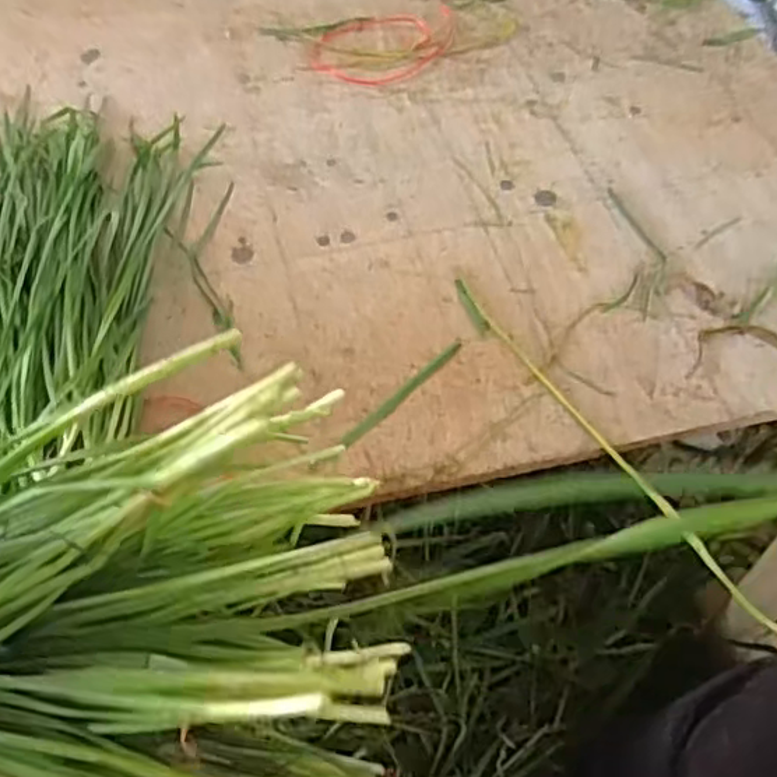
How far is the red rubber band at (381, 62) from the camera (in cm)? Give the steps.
Endpoints: (310, 61), (452, 41)
Real size ≈ 13.5 cm
Size in the image = √((452 - 310)² + (61 - 41)²) = 143 px
Focal length ≈ 810 px
Distance from the camera = focal length × real size / size in the image = 810 × 13.5 / 143 = 76.5 cm
